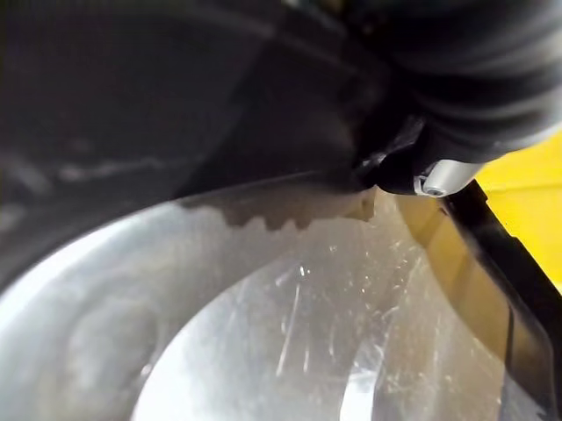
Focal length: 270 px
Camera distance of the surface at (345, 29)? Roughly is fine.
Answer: roughly 0.07 meters
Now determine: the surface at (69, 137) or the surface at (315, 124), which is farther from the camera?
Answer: the surface at (315, 124)
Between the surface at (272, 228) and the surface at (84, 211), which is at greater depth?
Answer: the surface at (272, 228)
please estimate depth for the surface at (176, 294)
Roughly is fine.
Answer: roughly 0.07 meters
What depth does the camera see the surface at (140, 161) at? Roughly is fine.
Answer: roughly 0.06 meters
